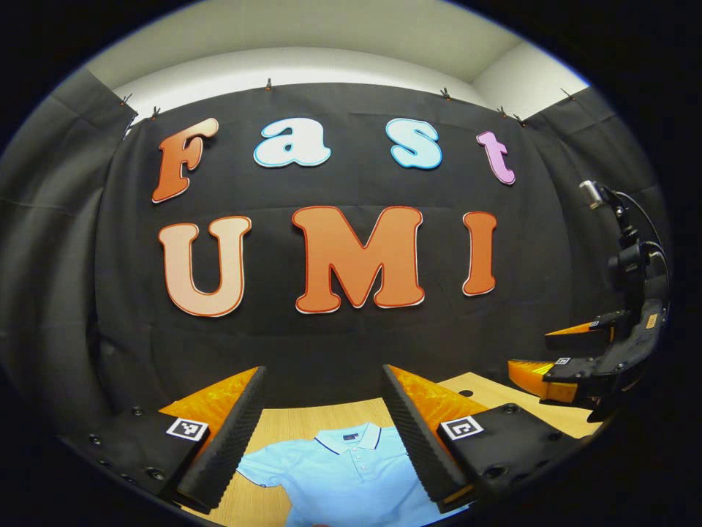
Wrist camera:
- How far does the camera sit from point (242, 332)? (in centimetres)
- Somewhere near 57.7 centimetres.
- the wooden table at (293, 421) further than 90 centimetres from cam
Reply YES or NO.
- NO
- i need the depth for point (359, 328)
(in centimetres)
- It's 63.8 centimetres away.
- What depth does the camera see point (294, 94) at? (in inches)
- Approximately 25.9 inches.
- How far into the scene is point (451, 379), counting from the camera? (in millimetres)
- 710 millimetres, roughly.
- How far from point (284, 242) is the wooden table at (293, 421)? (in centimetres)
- I'd say 61.0 centimetres.
